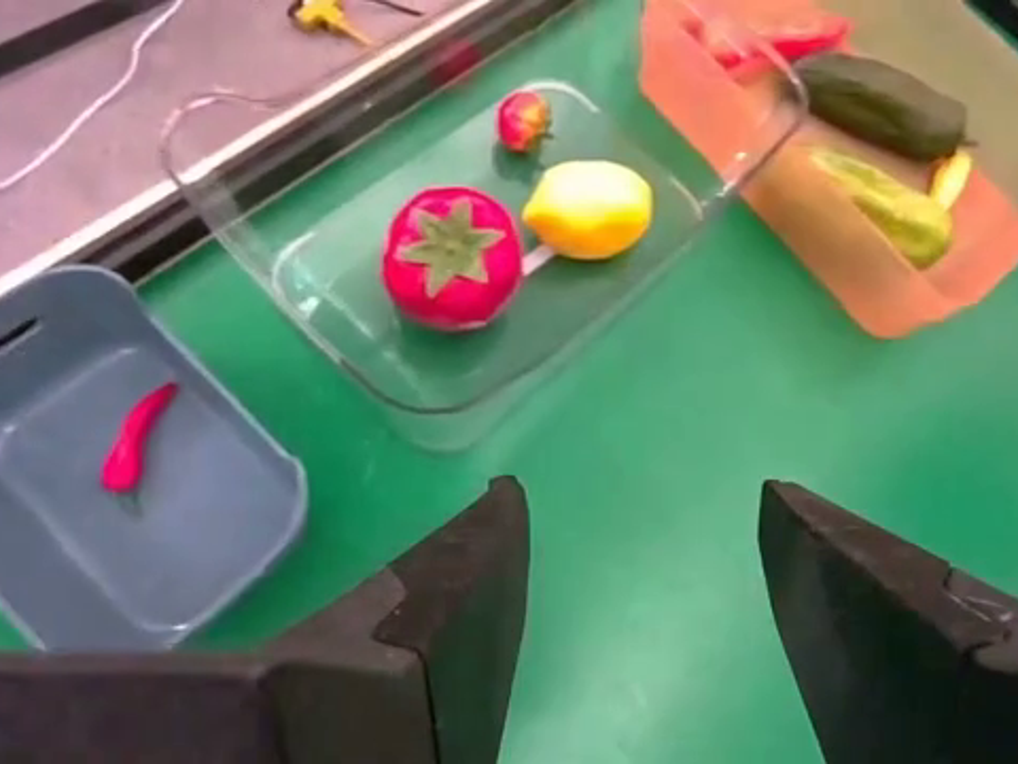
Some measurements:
A straight line from the lemon @ (588, 209) to the red tomato @ (452, 253) would be 3.2in long.
A gripper closing on the lemon needs an opening of about 2.7in.
The red tomato lies at roughly 12.0in from the camera.
The direct distance between the red chilli @ (134, 433) and the blue-grey bin @ (100, 459) works out to 0.8in.
